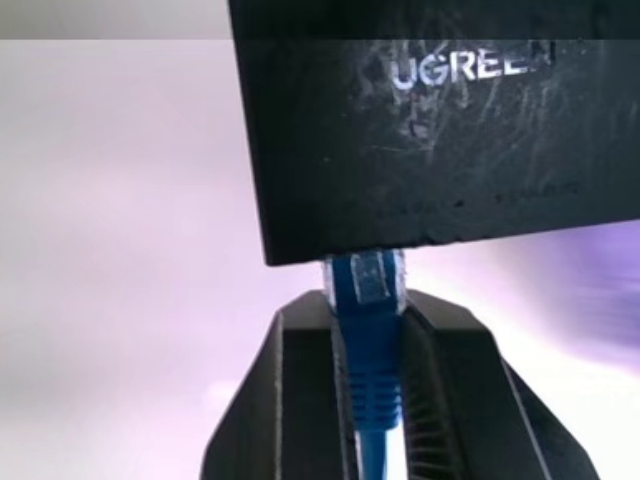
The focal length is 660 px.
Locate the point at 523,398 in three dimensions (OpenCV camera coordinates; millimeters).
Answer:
(22, 17, 71)

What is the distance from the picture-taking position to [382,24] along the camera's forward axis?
71mm

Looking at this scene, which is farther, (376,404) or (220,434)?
(376,404)

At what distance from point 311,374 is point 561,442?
0.086ft

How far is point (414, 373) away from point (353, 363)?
0.036ft

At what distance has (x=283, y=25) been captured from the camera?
70 mm

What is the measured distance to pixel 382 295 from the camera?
0.281 ft

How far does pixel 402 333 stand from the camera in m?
0.086

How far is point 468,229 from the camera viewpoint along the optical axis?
0.078 meters

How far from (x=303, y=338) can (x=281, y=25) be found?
35 millimetres

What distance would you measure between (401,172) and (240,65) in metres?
0.021

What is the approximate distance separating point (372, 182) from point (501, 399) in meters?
0.027

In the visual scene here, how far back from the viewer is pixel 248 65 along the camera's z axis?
0.233 ft

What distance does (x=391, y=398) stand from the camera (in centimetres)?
9.0

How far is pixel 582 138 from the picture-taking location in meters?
0.077

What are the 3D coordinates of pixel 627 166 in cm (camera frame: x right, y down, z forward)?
(3.5, -0.8, 7.8)

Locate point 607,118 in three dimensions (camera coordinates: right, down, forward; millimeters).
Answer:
(32, -13, 77)

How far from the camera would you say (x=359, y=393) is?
0.293 ft
